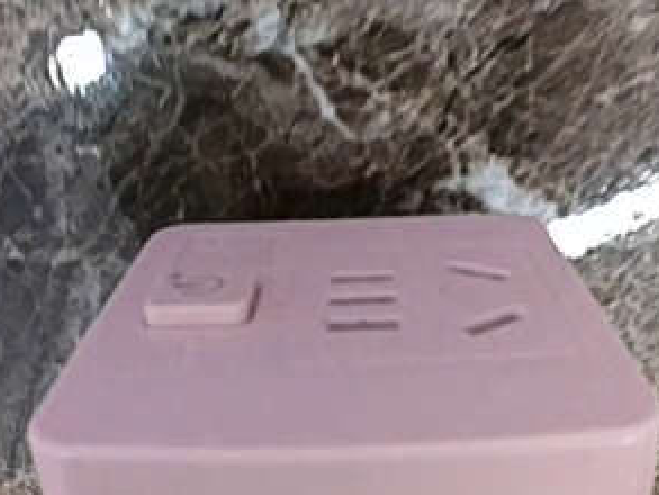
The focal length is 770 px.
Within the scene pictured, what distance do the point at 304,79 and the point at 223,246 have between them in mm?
36

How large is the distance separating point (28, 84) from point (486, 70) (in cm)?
8.4

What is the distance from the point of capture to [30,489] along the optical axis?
6.37 inches

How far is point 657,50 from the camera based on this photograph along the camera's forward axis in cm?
12.3

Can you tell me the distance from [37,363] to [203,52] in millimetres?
73

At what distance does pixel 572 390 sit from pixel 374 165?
7.1cm

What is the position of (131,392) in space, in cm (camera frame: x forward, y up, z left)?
(7.4, -1.4, 2.0)

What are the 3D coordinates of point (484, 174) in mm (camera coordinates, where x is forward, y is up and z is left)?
(132, 13, -27)

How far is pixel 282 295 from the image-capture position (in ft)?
0.305

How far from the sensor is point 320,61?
12.9cm

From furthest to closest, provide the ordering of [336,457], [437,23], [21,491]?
[21,491]
[437,23]
[336,457]

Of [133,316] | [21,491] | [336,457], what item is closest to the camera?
[336,457]

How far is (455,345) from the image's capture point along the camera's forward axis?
3.15 inches

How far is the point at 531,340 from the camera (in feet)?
0.263

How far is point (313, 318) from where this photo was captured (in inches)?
3.47

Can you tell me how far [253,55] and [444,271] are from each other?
2.19 inches

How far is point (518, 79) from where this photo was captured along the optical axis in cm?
12.7

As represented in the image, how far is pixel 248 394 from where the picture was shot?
0.240ft

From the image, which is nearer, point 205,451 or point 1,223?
point 205,451

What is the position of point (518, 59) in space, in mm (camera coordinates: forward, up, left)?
(126, 32, -32)

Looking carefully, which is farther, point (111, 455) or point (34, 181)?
point (34, 181)

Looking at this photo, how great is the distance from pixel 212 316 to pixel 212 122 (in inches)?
2.22
